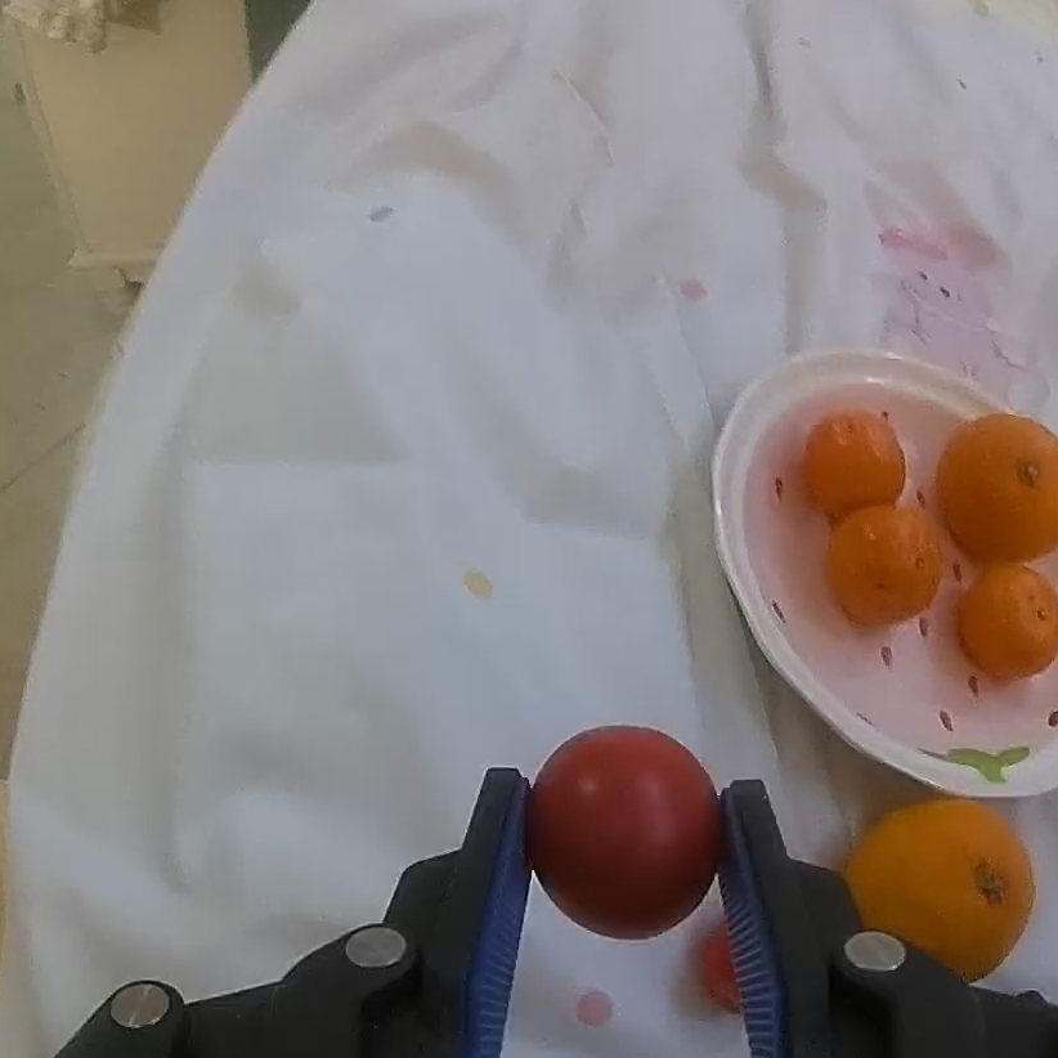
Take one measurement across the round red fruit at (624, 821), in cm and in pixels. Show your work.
Real span ~ 3.2 cm
Endpoints: (624, 725), (624, 940)
Apparent span = 940 - 725 = 215 px
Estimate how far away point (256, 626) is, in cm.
21.9
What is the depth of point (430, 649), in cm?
22.1
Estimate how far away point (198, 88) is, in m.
0.543
